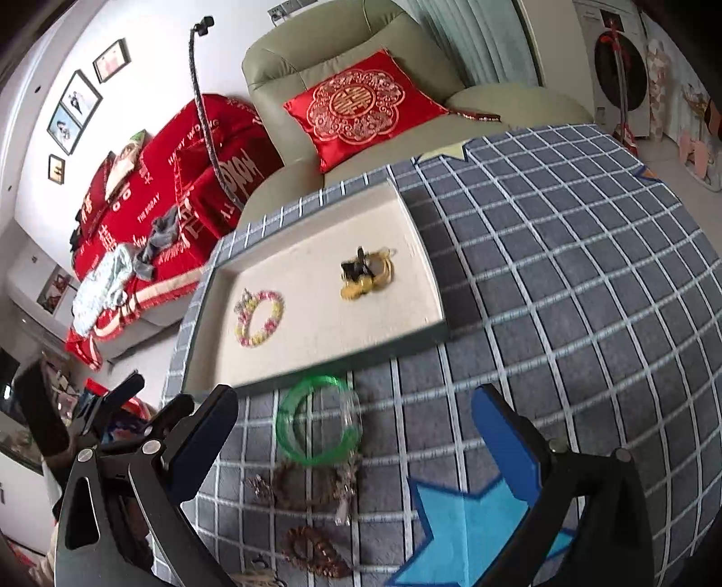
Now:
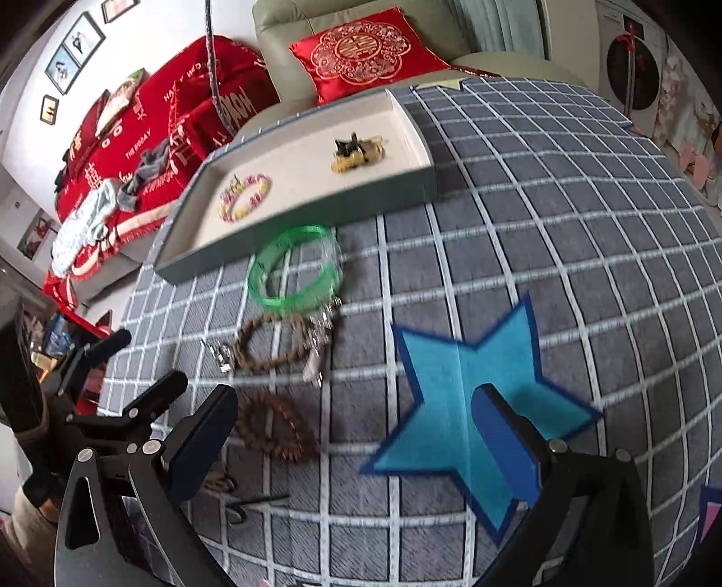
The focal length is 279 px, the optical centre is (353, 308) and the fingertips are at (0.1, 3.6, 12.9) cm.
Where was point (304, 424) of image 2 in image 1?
[338, 556]
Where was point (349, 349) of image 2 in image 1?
[373, 497]
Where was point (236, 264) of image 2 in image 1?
[261, 398]
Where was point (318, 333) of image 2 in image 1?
[345, 486]
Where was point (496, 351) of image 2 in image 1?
[495, 502]
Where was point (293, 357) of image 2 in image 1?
[325, 501]
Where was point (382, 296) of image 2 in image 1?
[399, 453]
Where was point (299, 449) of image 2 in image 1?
[336, 569]
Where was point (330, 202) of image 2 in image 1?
[346, 360]
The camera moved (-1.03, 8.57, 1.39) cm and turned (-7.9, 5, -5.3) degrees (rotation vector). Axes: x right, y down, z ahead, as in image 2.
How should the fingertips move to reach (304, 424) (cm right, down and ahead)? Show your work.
Match in image 1: (338, 556)
Lens distortion: too large to triangulate
Depth by eye ≈ 15.1 cm
Right of the camera ≈ -2.9 cm
Down from the camera ≈ 6.8 cm
Offset = (right, down, depth) − fingertips = (-2.9, 6.8, 15.1) − (0.1, 3.6, 12.9) = (-3.0, 3.2, 2.2) cm
Would closing now pinch that exact spot? no
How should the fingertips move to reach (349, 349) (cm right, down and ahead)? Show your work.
Match in image 1: (373, 497)
Lens distortion: too large to triangulate
Depth by eye ≈ 16.7 cm
Right of the camera = (x − centre x) × depth ÷ focal length = (349 − 353) × 16.7 ÷ 279 = -0.2 cm
Down from the camera = (y − centre y) × depth ÷ focal length = (349 − 308) × 16.7 ÷ 279 = 2.5 cm
Offset = (right, down, depth) − fingertips = (-0.2, 2.5, 16.7) − (0.1, 3.6, 12.9) = (-0.3, -1.1, 3.8) cm
Would closing now pinch that exact spot? no
